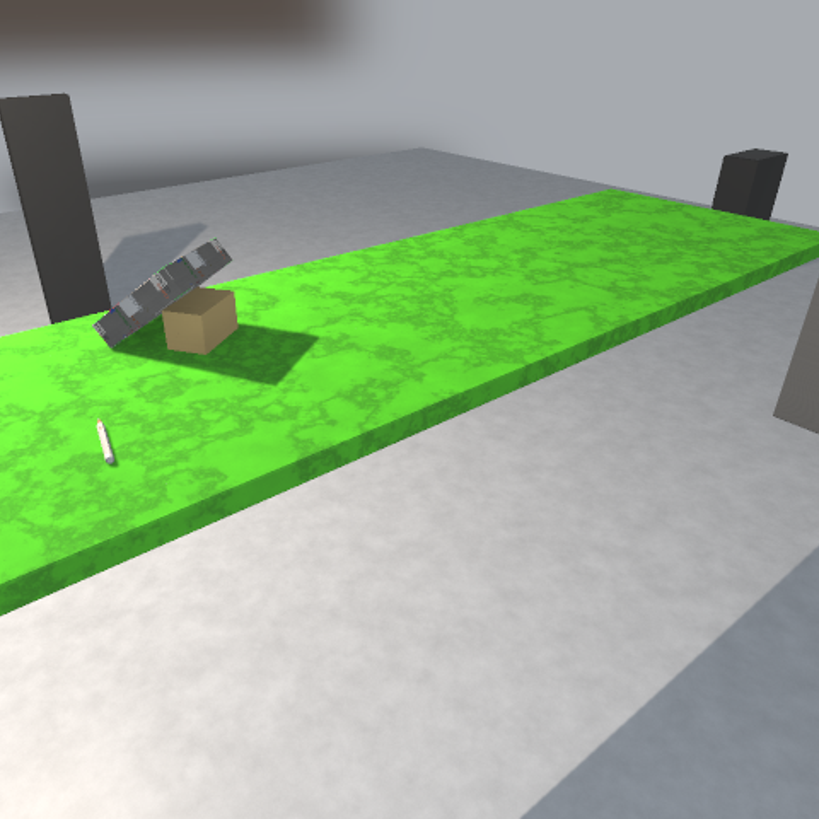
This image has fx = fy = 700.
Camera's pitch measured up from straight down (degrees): 60°
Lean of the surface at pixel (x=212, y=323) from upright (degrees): 0°
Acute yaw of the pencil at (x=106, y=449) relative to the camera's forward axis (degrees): 29°
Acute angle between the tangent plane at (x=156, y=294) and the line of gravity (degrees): 0°
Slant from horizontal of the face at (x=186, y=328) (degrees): 90°
